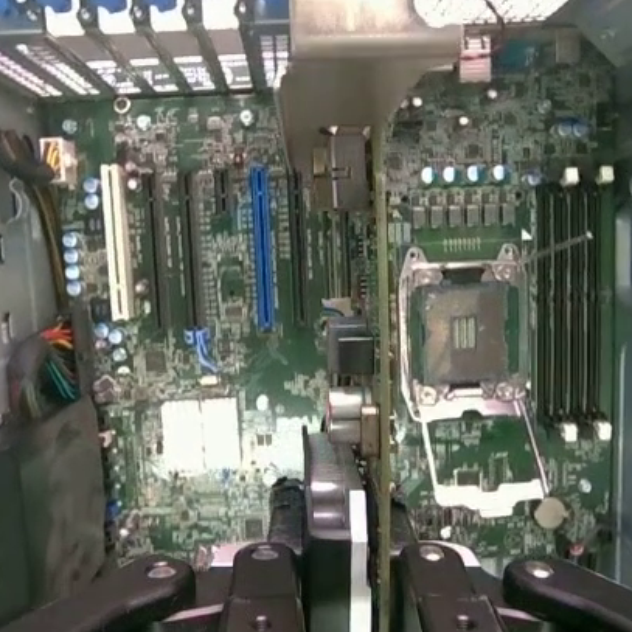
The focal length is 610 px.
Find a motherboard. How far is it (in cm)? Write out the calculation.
Location: (211, 270)
Edge pixels: (93, 352), (611, 288)
Span in pixels = sqrt((611 - 93)**2 + (352 - 288)**2) = 522 px
Physical span ~ 30.7 cm
Distance from the camera = focal length * physical span / span in pixels = 610 * 30.7 / 522 = 35.9 cm
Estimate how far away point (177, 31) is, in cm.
25.0
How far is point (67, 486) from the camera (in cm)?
29.4
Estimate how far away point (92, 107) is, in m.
0.343
